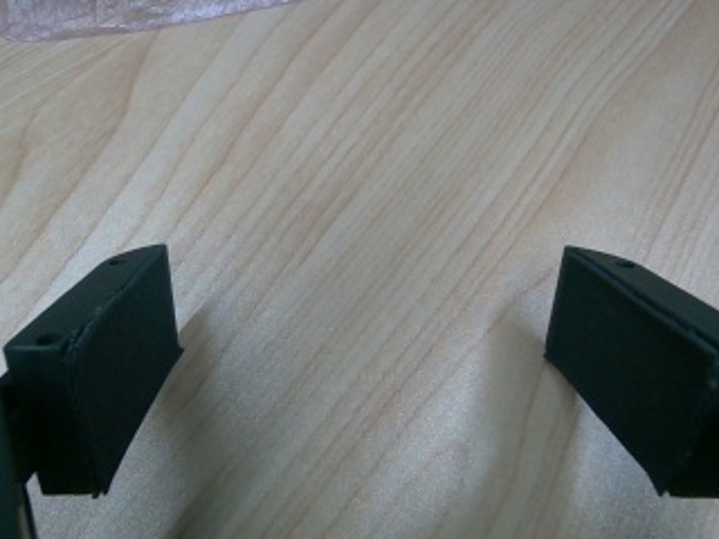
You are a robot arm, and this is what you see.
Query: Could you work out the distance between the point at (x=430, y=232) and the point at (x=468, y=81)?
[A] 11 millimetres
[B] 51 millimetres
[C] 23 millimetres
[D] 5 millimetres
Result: B
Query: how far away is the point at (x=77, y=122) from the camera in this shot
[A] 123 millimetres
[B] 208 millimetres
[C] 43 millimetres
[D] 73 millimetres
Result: A
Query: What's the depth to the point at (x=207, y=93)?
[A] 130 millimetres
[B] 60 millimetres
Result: A
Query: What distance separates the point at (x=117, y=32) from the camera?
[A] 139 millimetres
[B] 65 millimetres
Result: A
